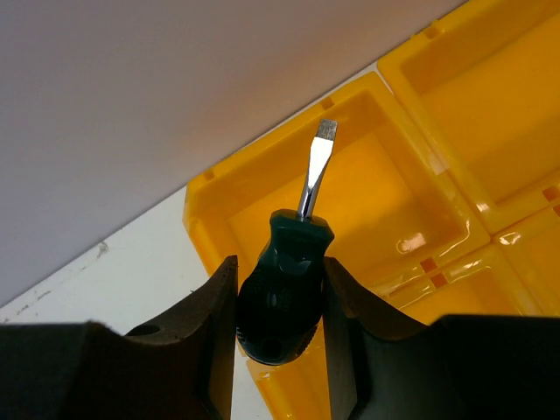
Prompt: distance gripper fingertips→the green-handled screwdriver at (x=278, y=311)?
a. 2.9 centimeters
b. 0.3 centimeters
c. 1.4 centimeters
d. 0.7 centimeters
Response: a

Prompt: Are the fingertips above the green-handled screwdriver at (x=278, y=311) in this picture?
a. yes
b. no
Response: a

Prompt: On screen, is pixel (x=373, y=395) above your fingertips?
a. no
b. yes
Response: a

